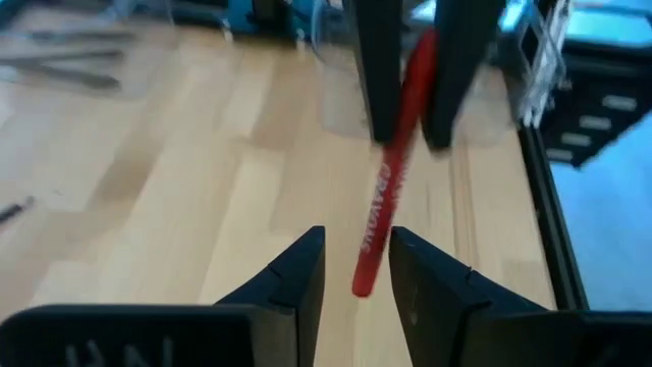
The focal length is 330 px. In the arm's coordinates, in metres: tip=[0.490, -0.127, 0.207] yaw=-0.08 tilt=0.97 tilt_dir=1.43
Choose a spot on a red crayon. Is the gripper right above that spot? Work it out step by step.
Red crayon: at (386, 184)
Where the gripper would land: (359, 244)
Gap right in the image ≈ 0.005 m
Gap up in the image ≈ 0.008 m
Image right, in the arm's axes = (cos(yaw), sin(yaw)) = (cos(-0.08), sin(-0.08)) = (0.997, -0.080)
Image up, in the arm's axes = (-sin(yaw), cos(yaw)) = (0.080, 0.997)
Move = gap right × image right + gap up × image up = 0.005 × (0.997, -0.080) + 0.008 × (0.080, 0.997) = (0.006, 0.008) m
Goal = tip + move = (0.490, -0.127) + (0.006, 0.008) = (0.496, -0.119) m
Length of the move = √(0.006² + 0.008²) = 0.010 m
Lined up (within 0.02 m)? 0.010 < 0.02, so yes
